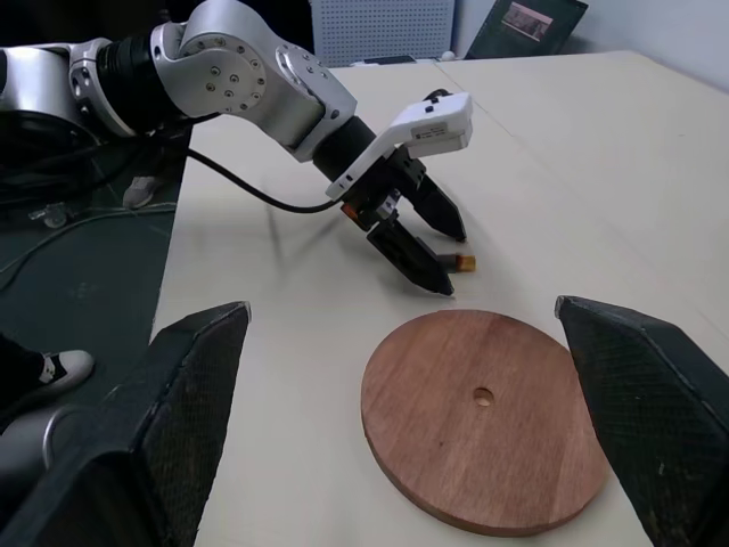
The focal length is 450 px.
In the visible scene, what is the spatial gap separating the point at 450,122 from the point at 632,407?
0.235 metres

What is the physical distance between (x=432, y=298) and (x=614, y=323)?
27.0 centimetres

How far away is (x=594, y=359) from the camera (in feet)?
0.289

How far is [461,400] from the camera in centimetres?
25.4

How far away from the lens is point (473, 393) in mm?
258

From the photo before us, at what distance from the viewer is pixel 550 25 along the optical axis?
1.050 metres

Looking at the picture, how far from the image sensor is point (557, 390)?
259 millimetres

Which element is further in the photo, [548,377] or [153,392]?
[548,377]

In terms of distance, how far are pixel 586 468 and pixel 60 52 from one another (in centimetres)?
40.0

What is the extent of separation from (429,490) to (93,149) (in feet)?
0.980

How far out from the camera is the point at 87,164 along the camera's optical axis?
12.18 inches

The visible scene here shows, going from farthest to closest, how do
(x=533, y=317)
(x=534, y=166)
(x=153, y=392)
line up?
(x=534, y=166) > (x=533, y=317) > (x=153, y=392)

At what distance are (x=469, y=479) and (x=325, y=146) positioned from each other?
0.232 metres

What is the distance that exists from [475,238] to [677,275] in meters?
0.170

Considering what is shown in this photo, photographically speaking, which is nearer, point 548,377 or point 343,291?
point 548,377

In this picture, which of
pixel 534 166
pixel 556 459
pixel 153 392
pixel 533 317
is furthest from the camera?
pixel 534 166

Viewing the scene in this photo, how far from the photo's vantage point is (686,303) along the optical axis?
0.353 meters

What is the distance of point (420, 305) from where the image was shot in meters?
0.345

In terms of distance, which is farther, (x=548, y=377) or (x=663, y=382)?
(x=548, y=377)

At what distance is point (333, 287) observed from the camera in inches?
14.12

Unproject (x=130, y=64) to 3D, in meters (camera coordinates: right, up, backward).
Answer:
(-0.144, 0.132, -0.281)

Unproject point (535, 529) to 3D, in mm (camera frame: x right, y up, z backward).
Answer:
(81, -118, -206)

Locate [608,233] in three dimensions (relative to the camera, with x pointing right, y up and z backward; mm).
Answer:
(233, 38, -420)
